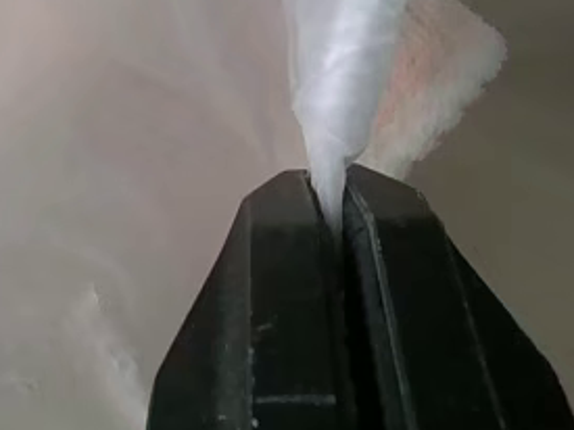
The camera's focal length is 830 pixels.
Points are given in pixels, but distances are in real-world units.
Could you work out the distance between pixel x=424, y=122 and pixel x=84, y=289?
About 50 millimeters, straight-line.
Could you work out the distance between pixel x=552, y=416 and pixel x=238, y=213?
About 33 millimeters, straight-line.
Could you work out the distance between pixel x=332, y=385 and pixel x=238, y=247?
About 18 millimeters, straight-line.
